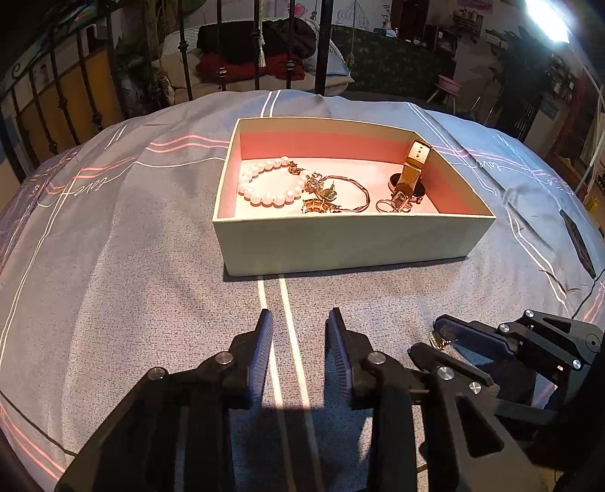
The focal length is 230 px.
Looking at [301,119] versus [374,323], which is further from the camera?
[301,119]

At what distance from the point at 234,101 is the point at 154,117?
15.0 cm

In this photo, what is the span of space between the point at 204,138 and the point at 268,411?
279 mm

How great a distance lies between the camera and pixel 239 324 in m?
0.123

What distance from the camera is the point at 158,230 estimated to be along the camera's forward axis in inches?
6.18

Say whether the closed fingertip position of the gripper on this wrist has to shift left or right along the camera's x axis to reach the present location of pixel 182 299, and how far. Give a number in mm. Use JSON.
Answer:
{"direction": "left", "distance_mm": 73}

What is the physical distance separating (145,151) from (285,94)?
0.258 meters

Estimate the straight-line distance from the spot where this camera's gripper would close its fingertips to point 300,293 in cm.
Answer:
1.4

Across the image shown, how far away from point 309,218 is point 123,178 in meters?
0.242

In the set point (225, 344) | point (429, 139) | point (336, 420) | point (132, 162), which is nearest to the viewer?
point (336, 420)

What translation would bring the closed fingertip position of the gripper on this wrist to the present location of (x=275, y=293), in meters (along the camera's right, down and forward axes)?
(-0.016, -0.012, 0.005)

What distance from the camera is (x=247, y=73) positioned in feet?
2.981

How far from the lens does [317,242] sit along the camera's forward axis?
12.5 cm

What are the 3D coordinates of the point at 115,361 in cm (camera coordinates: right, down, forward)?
(-11.4, 6.4, 9.6)

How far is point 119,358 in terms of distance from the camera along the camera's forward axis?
3.84 inches

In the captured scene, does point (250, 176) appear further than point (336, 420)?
Yes

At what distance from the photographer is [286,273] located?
0.145m

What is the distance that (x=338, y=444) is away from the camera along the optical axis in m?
0.086

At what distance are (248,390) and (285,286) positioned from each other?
0.080 meters

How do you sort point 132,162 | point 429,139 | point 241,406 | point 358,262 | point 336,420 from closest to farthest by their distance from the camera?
point 241,406, point 336,420, point 358,262, point 132,162, point 429,139

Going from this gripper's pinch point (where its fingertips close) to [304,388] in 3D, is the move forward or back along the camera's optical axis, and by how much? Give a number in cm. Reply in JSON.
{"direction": "back", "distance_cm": 2.6}

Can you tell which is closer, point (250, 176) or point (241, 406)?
point (241, 406)

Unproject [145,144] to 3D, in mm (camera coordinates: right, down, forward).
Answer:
(-220, -156, 244)

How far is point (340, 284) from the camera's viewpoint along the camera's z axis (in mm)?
143

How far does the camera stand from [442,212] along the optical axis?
19.8cm

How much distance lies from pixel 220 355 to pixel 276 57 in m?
1.448

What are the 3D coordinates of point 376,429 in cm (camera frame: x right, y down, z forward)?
(2.0, 4.6, 4.6)
